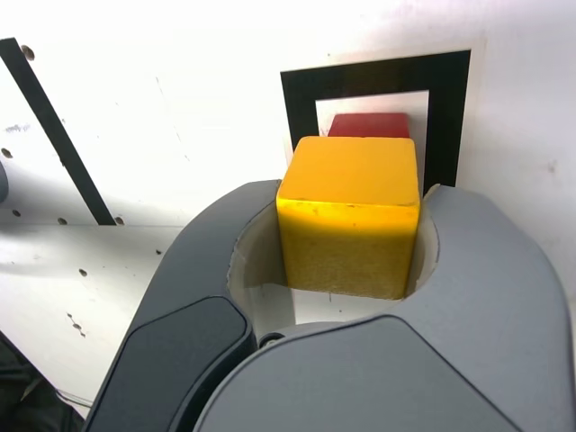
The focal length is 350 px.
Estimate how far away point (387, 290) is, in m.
0.11
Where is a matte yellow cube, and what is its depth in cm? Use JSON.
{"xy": [348, 197], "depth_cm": 9.8}
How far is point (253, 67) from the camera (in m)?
0.20
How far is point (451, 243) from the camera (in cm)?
7.8
